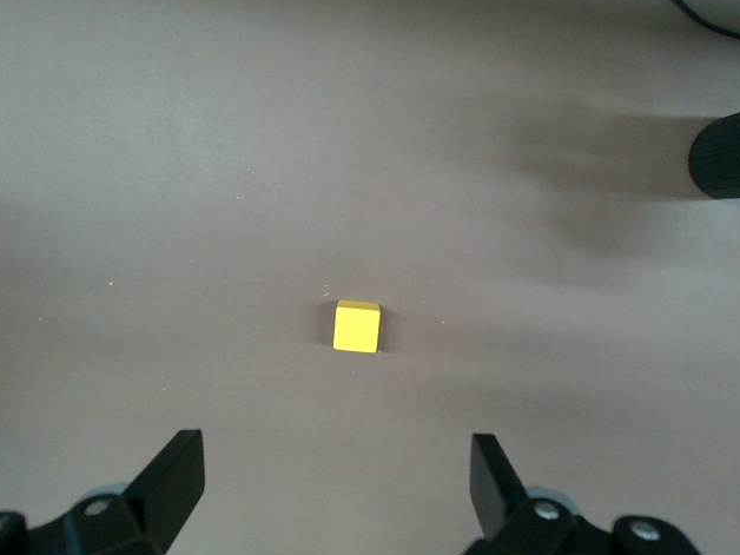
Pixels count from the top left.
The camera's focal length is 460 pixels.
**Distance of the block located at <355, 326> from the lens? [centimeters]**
around 51.8 centimeters

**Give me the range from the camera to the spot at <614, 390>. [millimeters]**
around 575 millimeters

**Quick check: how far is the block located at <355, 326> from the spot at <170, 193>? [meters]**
around 0.273 meters

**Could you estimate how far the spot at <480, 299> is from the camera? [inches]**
around 22.1 inches

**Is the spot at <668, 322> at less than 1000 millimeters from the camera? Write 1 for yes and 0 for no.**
1

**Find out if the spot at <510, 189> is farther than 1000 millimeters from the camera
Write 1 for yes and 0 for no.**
0

